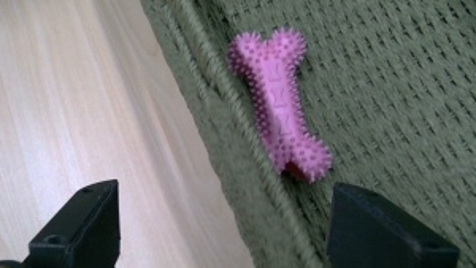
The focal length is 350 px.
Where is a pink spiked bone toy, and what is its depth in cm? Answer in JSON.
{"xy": [264, 61], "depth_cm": 24.6}
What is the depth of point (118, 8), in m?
0.309
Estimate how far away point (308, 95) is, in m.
0.267
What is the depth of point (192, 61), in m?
0.174
